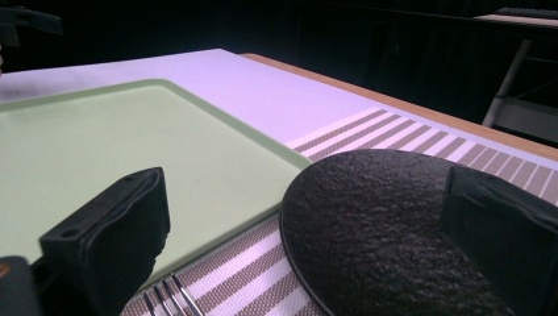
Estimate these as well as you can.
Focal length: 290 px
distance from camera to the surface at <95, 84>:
50.6 cm
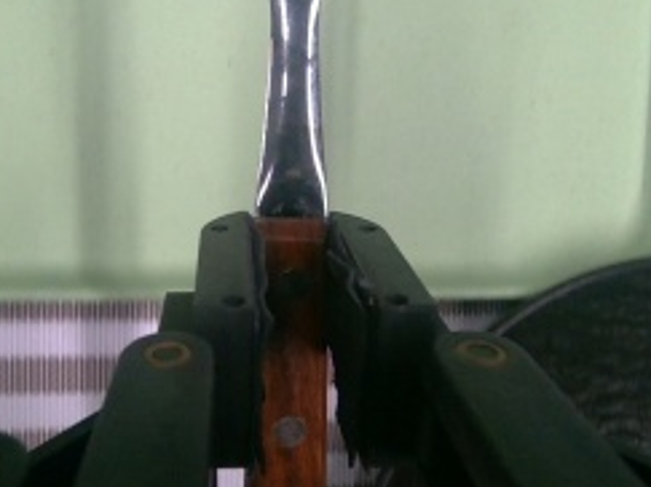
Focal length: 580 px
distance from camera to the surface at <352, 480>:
20.1 cm
